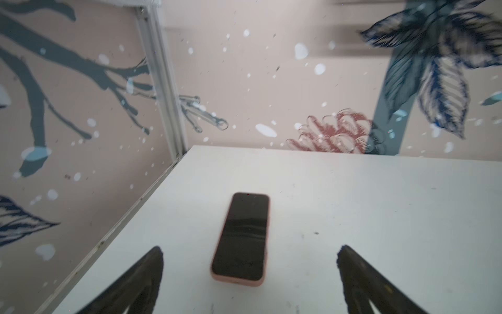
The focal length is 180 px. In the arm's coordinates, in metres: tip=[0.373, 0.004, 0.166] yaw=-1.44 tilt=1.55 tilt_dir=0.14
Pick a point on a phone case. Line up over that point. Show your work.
Phone case: pixel (222, 278)
Spot straight below the gripper: below the image
Error right in the image ≈ -0.036 m
Error up in the image ≈ 0.070 m
Image right, in the arm's axes = (cos(yaw), sin(yaw)) = (cos(-1.44), sin(-1.44)) = (0.130, -0.991)
Image up, in the arm's axes = (-sin(yaw), cos(yaw)) = (0.991, 0.130)
Move = error right · image right + error up · image up = -0.036 · (0.130, -0.991) + 0.070 · (0.991, 0.130) = (0.065, 0.045) m
Target = tip + move = (0.373, 0.004) + (0.065, 0.045) = (0.438, 0.049) m
Length of the move = √(0.065² + 0.045²) = 0.079 m
Already lined up (within 0.02 m)? 0.079 ≥ 0.02, so no
